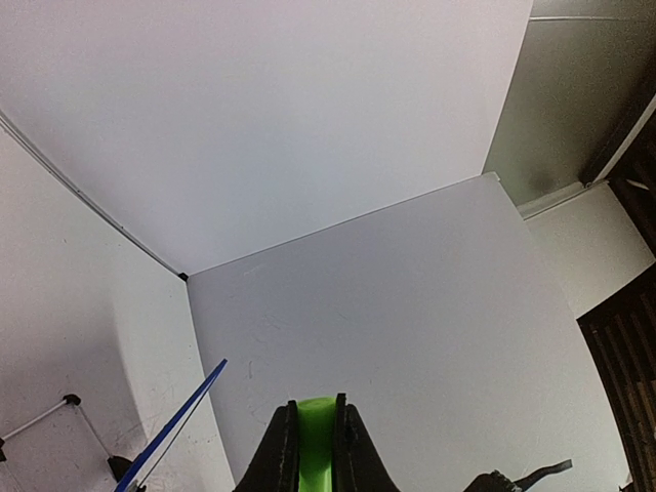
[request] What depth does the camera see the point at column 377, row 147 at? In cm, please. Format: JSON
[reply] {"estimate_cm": 73.6}
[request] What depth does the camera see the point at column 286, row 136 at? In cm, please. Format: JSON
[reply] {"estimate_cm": 63.0}
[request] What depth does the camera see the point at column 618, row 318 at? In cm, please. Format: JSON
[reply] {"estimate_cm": 169.6}
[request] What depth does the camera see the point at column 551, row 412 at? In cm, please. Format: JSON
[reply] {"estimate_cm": 66.5}
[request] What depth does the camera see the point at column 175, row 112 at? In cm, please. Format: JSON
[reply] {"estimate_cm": 49.9}
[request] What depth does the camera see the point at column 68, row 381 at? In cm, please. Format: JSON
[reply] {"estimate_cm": 34.2}
